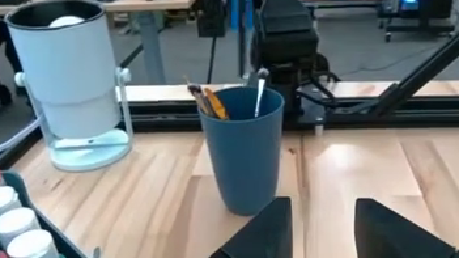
[request] How long is it, the blue cup? Measure in cm.
[reply] 13.6 cm
[request] Would a 3 cm slot accommodate the blue cup widthwise? True or false?
[reply] false
